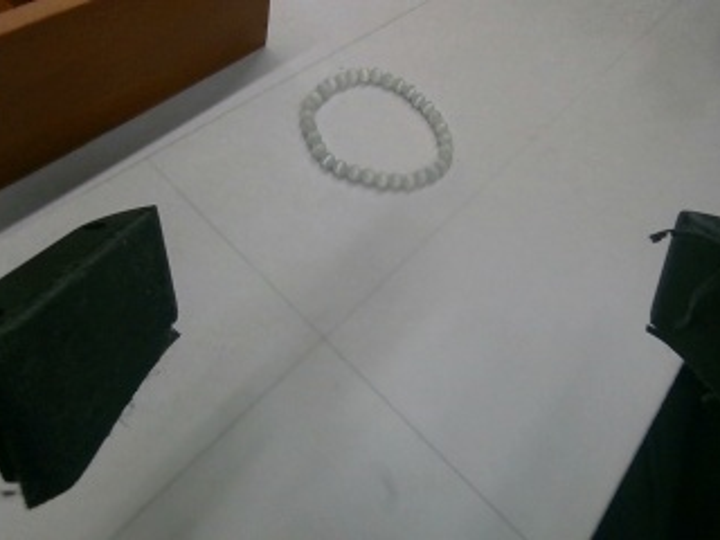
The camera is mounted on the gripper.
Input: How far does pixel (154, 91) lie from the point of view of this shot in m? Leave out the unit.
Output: 0.18
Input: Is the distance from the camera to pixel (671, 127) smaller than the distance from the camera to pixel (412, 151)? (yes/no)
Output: no
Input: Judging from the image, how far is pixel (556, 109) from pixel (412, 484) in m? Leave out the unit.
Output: 0.19
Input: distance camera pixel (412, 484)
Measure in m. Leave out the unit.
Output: 0.15
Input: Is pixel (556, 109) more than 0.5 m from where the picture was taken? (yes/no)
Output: no
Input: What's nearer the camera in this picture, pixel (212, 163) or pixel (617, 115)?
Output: pixel (212, 163)
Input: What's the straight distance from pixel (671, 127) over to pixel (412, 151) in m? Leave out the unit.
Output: 0.16
